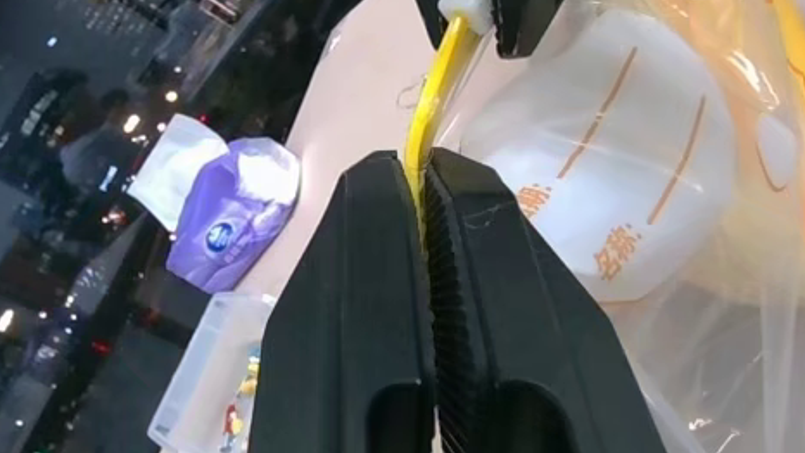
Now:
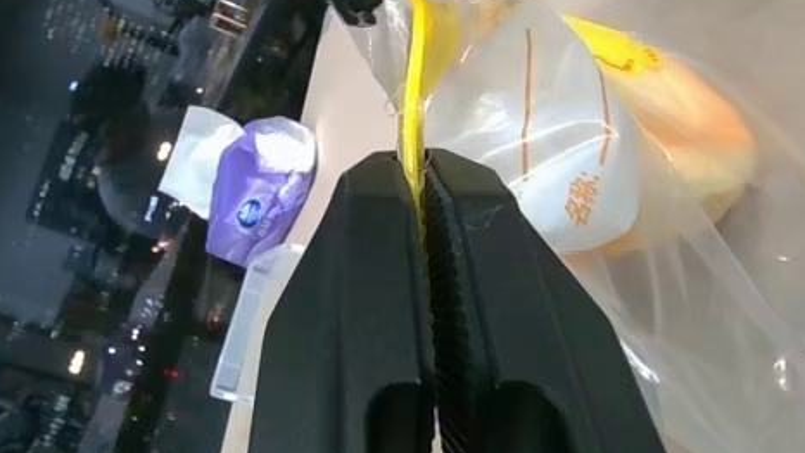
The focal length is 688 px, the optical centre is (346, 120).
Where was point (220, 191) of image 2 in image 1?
[192, 208]
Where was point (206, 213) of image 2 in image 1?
[173, 226]
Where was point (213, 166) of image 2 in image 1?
[189, 180]
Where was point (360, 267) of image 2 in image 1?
on the gripper
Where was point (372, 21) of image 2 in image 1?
moved
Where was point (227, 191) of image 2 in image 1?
[199, 209]
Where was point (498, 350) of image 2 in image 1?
on the gripper
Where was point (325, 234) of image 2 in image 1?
on the gripper
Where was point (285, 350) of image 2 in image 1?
on the gripper
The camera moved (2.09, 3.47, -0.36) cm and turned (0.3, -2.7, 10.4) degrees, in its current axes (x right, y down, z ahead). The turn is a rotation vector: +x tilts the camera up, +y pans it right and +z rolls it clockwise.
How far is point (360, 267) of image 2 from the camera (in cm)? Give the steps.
Match in image 1: it moves with the camera, so can't triangulate
Depth ≈ 6.8 cm
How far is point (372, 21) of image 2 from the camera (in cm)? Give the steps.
Match in image 1: it moved, so can't triangulate
Depth ≈ 11.5 cm
